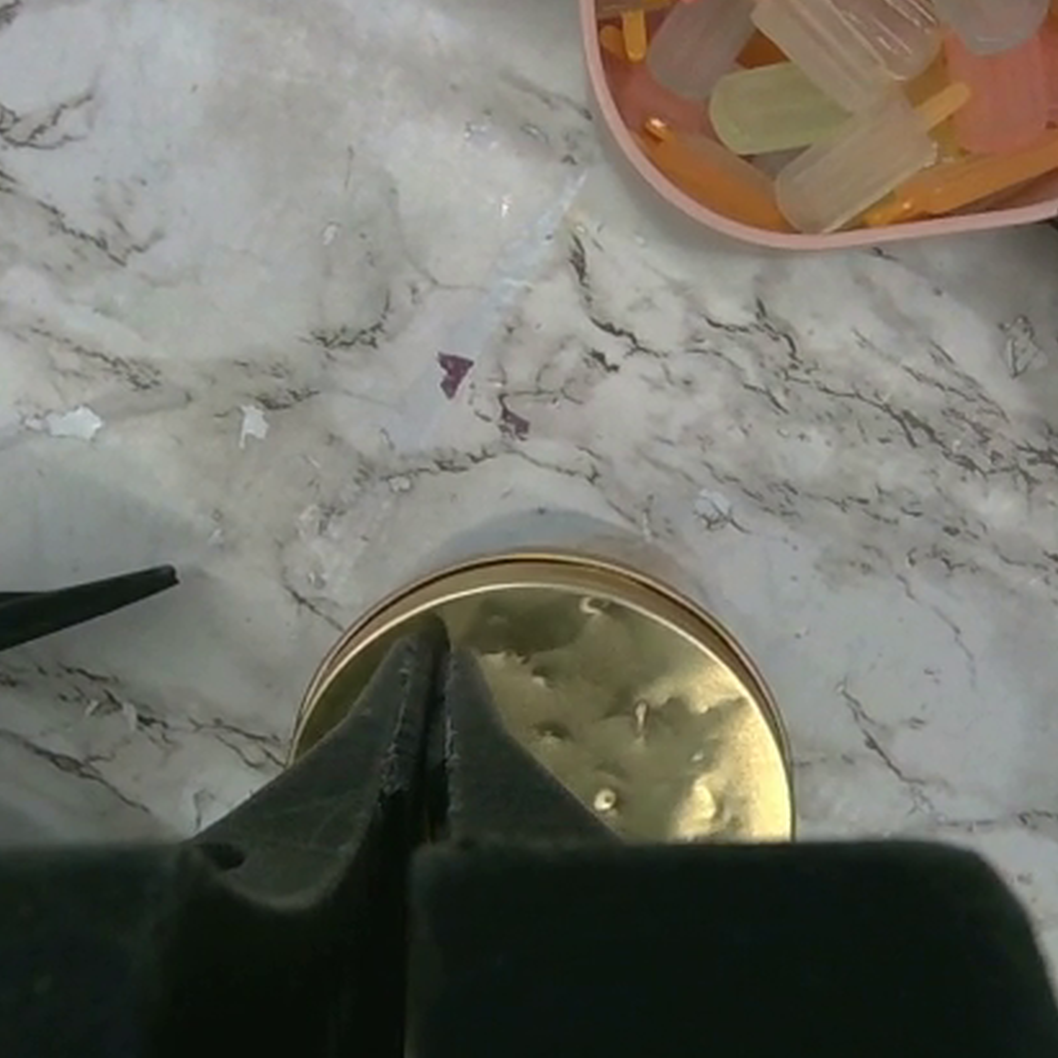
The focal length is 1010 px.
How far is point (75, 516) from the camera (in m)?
0.233
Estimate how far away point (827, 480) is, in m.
0.212
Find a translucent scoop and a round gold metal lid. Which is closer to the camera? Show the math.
Translucent scoop: at (886, 145), depth ≈ 17.7 cm
Round gold metal lid: at (621, 688), depth ≈ 15.4 cm
Depths: 15.4 < 17.7
Closer: round gold metal lid
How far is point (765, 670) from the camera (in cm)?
22.1
